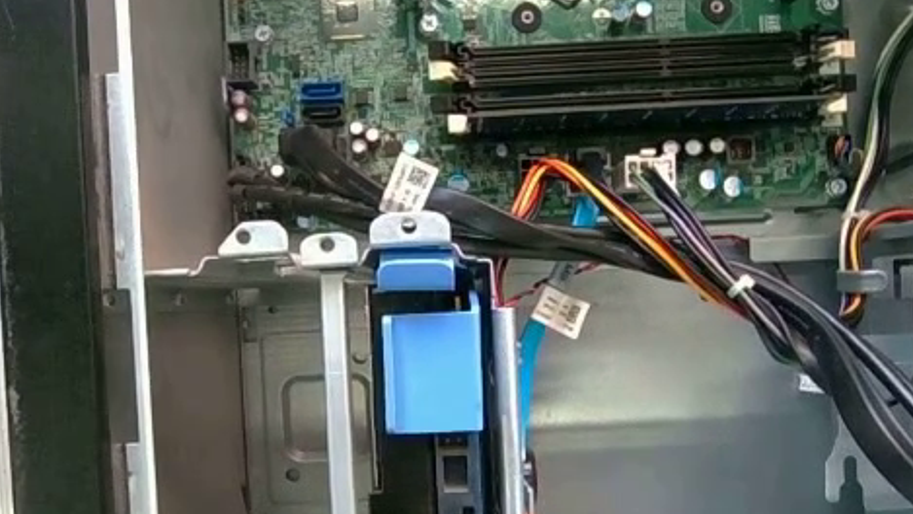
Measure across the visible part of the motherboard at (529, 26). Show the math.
True size: about 24.4 cm
Endpoints: (226, 26), (841, 26)
Size in the image = 841 - 226 = 615 px
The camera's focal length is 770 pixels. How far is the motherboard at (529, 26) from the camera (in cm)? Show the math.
Depth = focal length * true size / size in the image = 770 * 24.4 / 615 = 30.5 cm
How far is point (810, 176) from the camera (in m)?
0.306
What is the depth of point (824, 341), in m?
0.236
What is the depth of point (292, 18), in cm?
30.7
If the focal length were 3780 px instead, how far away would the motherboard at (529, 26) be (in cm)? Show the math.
Depth = focal length * true size / size in the image = 3780 * 24.4 / 615 = 150.0 cm
